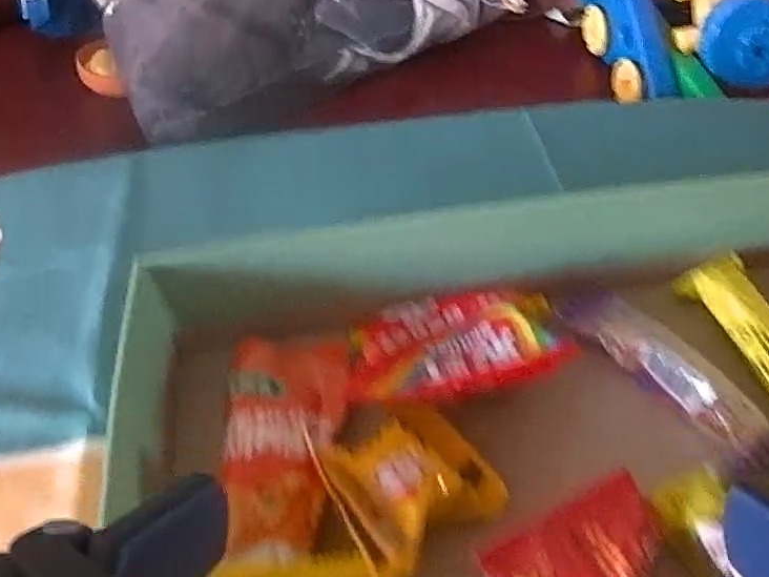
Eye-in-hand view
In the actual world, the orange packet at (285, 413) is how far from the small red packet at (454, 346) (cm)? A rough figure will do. Approximately 7 cm
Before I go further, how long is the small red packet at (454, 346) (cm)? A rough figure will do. Approximately 8 cm
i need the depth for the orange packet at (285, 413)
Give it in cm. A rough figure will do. Approximately 29 cm
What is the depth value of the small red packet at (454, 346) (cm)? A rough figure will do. Approximately 29 cm
